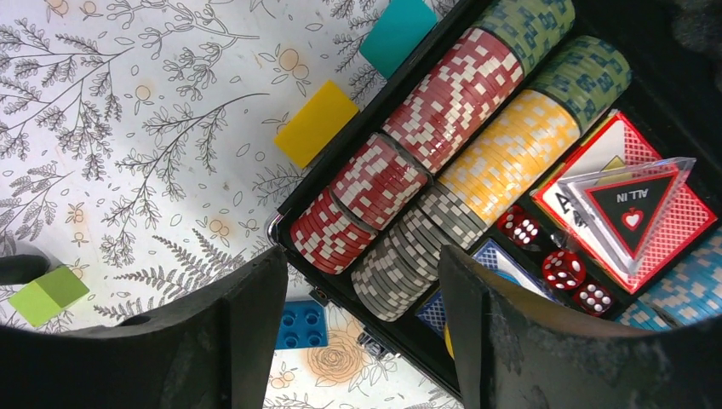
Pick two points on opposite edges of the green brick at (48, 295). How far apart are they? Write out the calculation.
Actual span ~ 2.5 cm
Opposite edges: (36, 279), (60, 311)
Apparent span = sqrt((60 - 36)**2 + (311 - 279)**2) = 40 px
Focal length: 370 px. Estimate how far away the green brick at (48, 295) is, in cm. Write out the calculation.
Depth = focal length * actual span / apparent span = 370 * 2.5 / 40 = 23.1 cm
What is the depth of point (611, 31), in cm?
17.8
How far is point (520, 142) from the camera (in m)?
0.18
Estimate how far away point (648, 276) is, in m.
0.22
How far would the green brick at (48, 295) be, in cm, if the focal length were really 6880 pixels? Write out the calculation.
Depth = focal length * actual span / apparent span = 6880 * 2.5 / 40 = 430.0 cm
